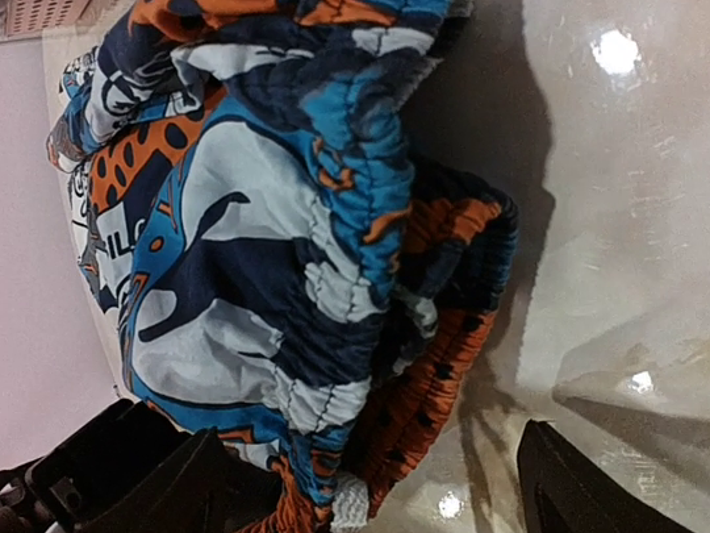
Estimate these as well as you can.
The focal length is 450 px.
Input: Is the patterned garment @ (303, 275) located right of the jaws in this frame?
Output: no
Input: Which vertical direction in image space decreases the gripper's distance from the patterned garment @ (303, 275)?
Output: up
